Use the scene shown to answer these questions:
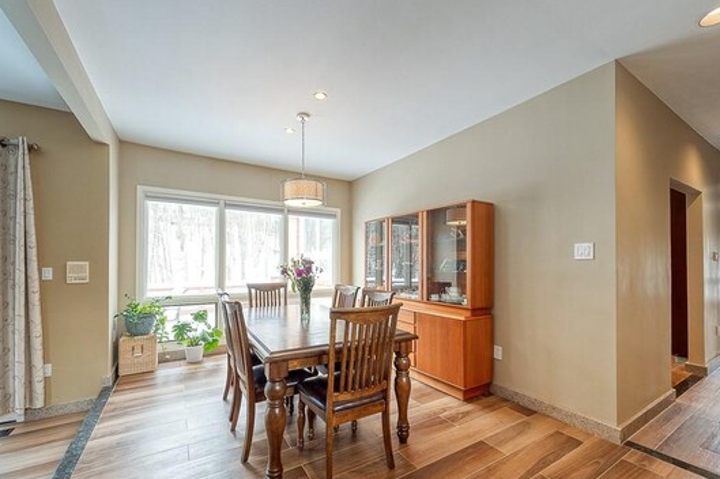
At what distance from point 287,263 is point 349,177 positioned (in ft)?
5.83

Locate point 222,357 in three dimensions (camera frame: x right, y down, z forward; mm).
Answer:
(-1835, 1568, 4094)

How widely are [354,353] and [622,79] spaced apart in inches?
108

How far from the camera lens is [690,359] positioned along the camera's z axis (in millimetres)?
3673

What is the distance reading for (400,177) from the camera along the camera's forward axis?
447cm

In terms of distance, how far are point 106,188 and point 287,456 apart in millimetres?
2906

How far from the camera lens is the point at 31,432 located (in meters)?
2.39

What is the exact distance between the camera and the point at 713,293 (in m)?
3.85

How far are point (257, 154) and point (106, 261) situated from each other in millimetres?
2128

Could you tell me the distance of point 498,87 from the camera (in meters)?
2.71

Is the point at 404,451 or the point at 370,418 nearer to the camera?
the point at 404,451

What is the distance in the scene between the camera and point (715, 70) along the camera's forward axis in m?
2.48

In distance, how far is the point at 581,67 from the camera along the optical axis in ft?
8.04

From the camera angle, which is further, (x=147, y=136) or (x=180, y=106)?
(x=147, y=136)

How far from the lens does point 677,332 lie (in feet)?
13.2

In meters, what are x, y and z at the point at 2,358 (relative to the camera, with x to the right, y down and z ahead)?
(-2.93, 0.98, 2.46)

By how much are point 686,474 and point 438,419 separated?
146 centimetres

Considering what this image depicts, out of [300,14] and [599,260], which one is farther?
[599,260]

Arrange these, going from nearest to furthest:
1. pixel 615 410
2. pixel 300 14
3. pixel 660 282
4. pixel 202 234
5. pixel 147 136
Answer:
pixel 300 14 < pixel 615 410 < pixel 660 282 < pixel 147 136 < pixel 202 234

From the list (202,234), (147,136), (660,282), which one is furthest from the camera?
(202,234)

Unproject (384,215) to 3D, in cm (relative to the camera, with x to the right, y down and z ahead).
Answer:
(34, -34, 472)

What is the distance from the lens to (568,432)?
2.39m

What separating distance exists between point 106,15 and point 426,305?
3359mm
